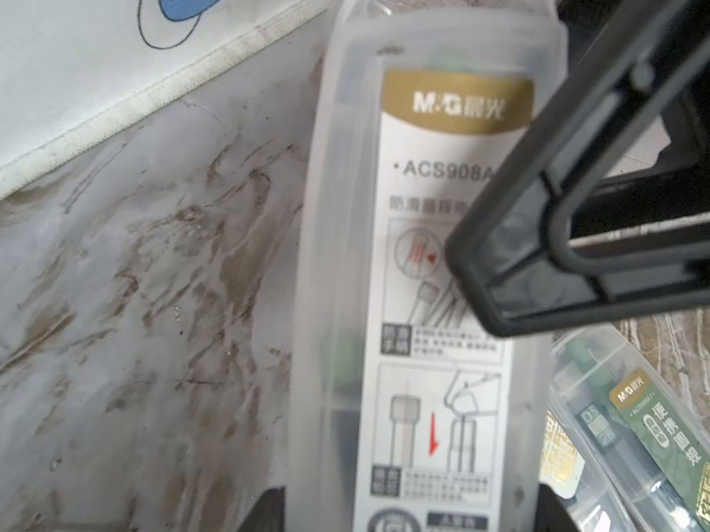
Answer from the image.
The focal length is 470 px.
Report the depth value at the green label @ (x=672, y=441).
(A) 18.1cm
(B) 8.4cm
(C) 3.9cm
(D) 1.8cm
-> (A) 18.1cm
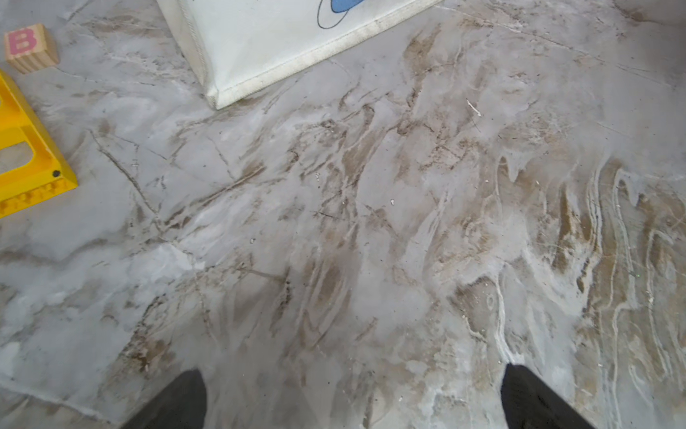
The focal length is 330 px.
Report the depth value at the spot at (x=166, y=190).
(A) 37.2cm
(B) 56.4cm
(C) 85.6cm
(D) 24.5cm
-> (D) 24.5cm
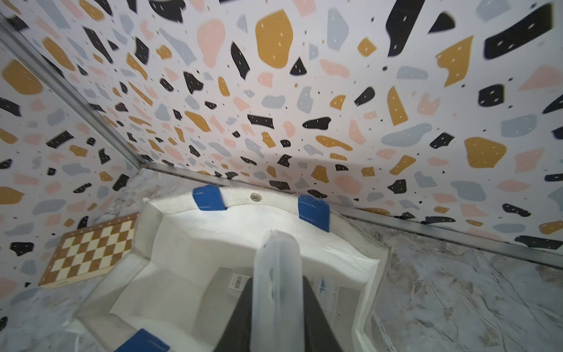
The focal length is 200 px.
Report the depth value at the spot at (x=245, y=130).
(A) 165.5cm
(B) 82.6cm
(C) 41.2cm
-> (C) 41.2cm
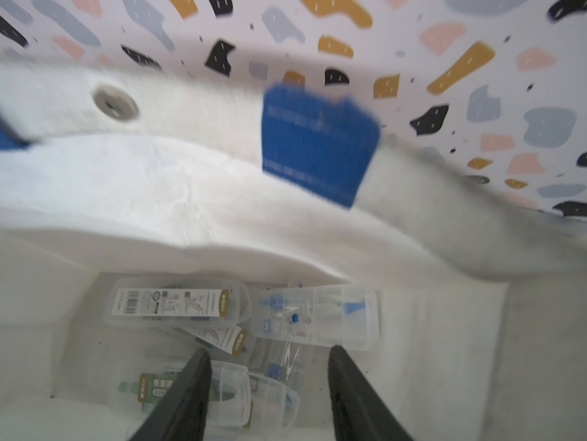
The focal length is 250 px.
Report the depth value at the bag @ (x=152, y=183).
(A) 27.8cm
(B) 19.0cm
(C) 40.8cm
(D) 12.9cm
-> (D) 12.9cm
